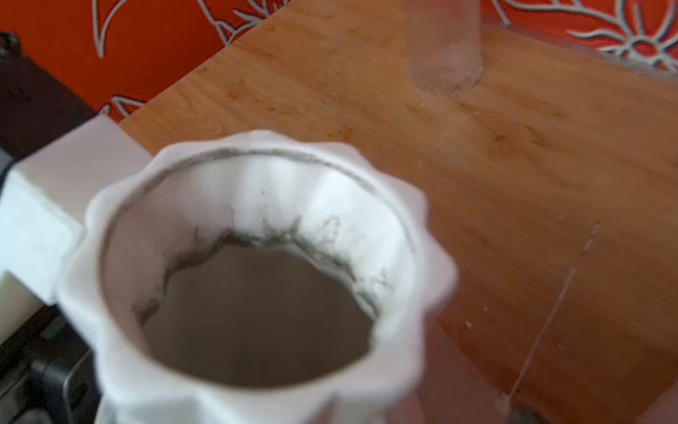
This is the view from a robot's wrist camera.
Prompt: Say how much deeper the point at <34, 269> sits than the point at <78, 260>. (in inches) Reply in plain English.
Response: Something like 1.0 inches.

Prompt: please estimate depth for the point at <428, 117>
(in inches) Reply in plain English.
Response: Close to 22.4 inches.

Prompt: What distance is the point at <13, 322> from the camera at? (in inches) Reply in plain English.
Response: About 5.4 inches.

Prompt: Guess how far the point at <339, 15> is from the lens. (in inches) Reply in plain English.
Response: Approximately 29.2 inches.

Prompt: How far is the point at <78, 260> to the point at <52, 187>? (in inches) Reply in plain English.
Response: Just about 1.3 inches.

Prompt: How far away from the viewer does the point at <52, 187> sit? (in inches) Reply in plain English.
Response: It's about 4.2 inches away.

